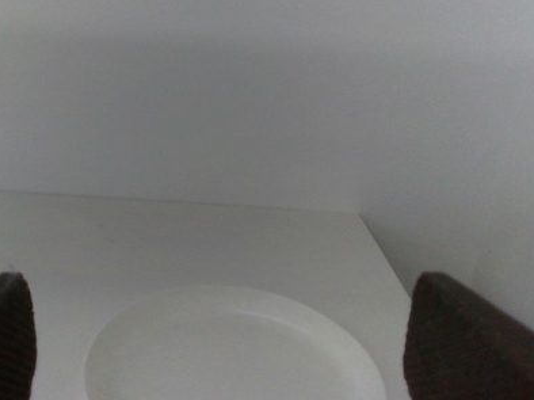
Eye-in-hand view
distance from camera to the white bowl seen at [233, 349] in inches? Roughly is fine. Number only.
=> 17
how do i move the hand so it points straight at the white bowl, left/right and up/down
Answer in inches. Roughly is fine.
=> right by 1; down by 8
